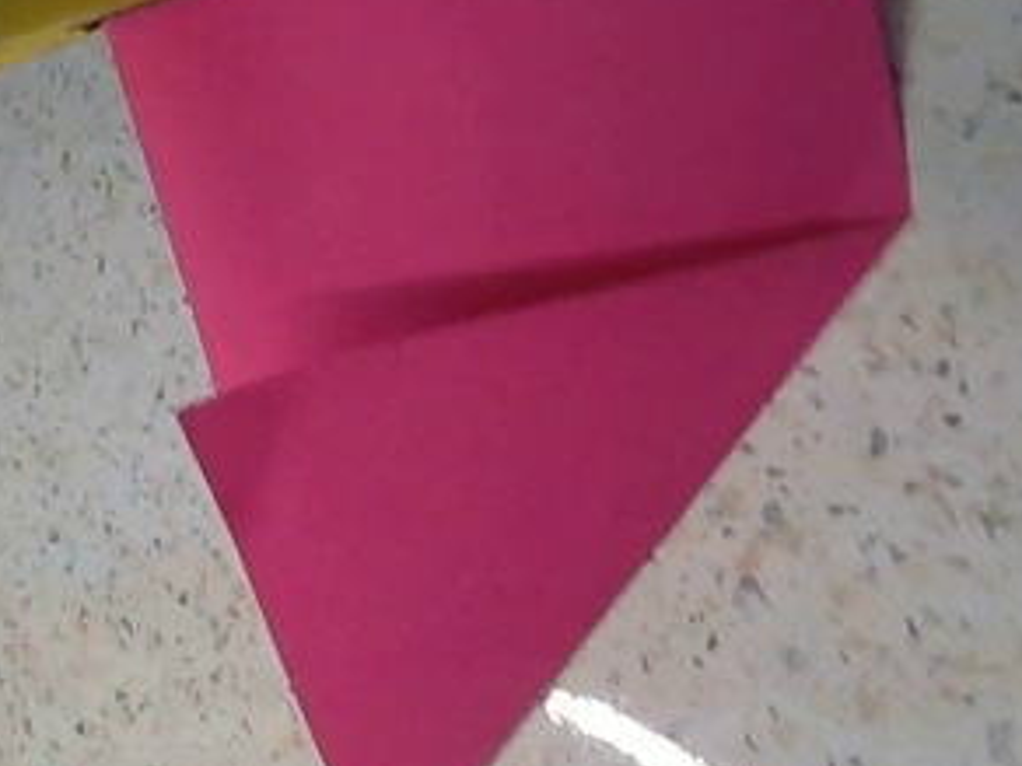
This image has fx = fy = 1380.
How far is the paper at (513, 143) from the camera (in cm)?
18.0
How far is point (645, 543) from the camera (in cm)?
17.8
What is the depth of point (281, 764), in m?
0.23
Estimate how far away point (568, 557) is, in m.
0.18
